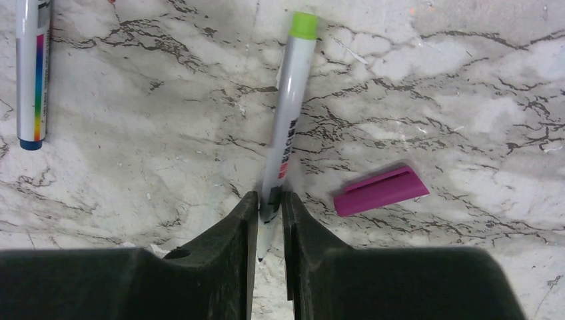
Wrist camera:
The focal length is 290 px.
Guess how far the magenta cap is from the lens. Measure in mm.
129 mm.
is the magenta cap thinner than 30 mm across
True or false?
True.
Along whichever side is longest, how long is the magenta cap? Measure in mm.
40 mm.
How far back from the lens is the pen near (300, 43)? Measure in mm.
105 mm.
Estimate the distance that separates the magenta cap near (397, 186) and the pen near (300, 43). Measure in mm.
74 mm.
